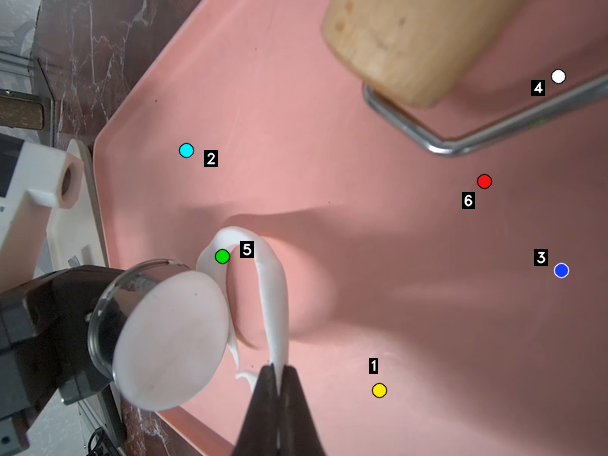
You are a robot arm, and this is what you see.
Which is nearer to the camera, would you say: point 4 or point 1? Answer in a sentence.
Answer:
Of point 4 and point 1, the camera is closer to point 4.
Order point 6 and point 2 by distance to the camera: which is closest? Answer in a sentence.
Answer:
Between point 2 and point 6, the nearer to the camera turns out to be point 6.
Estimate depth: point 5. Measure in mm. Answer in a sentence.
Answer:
Point 5 lies at roughly 156mm from the camera.
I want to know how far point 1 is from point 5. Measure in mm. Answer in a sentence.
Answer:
The distance separating point 1 and point 5 is roughly 105mm.
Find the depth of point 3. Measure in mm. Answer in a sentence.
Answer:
Seen from the camera, point 3 lies at a depth of 78mm.
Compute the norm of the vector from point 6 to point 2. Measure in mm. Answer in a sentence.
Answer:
The segment joining point 6 and point 2 has a length of 170mm.
